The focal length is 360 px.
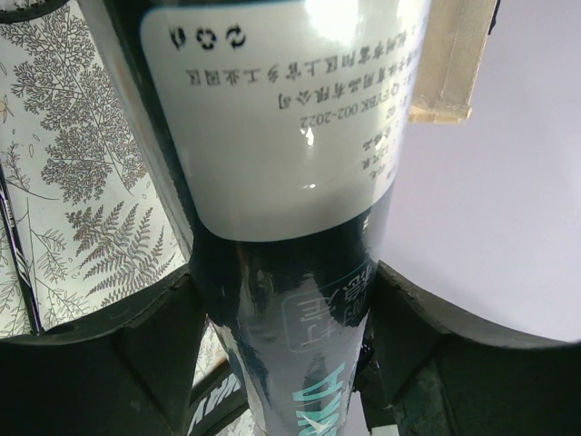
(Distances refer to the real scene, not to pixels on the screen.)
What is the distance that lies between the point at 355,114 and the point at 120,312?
72mm

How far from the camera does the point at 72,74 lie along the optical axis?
25.5 centimetres

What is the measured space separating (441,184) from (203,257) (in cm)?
72.5

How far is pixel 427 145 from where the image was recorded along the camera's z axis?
2.278ft

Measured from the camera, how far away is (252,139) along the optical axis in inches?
2.51

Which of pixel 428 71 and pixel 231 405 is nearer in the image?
pixel 428 71

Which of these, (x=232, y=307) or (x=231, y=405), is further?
(x=231, y=405)

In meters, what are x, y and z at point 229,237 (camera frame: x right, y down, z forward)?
(-0.014, 0.004, 0.081)

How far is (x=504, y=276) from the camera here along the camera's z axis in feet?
2.578

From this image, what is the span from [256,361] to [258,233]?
0.063 metres

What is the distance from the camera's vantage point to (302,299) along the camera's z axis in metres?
0.095

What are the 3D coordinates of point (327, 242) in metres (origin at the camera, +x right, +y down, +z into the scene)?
(0.008, 0.005, 0.085)

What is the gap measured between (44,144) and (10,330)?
0.467 ft

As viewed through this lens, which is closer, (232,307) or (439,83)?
(232,307)

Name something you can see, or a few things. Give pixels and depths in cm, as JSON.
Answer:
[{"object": "tube", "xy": [290, 183], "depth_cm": 7.1}]

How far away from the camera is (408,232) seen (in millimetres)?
843

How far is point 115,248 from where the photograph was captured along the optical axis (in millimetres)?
332

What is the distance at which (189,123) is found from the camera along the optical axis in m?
0.063
